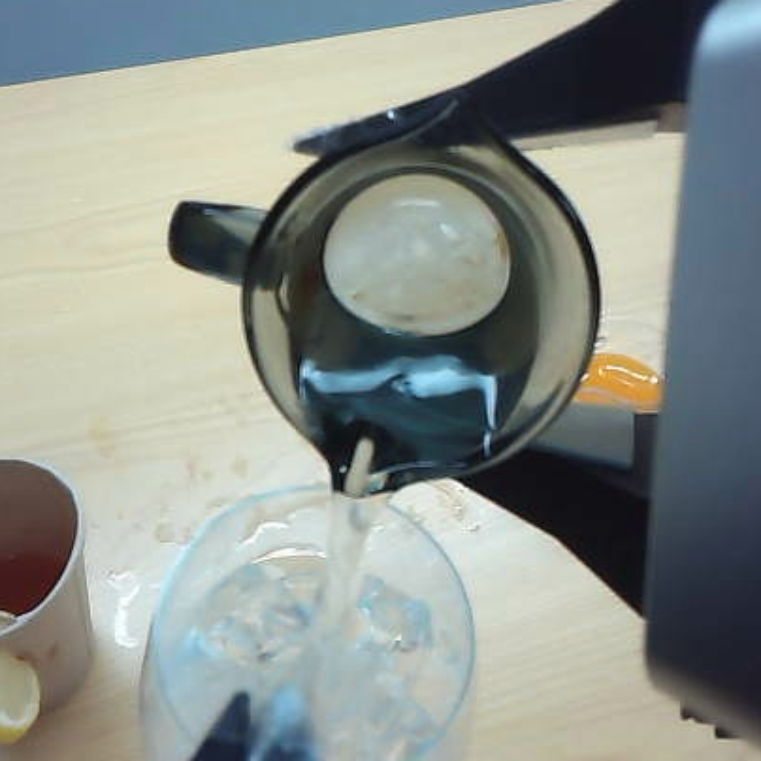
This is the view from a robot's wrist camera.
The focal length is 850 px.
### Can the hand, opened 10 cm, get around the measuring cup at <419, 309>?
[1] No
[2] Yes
2

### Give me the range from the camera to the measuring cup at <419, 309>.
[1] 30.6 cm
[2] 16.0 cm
2

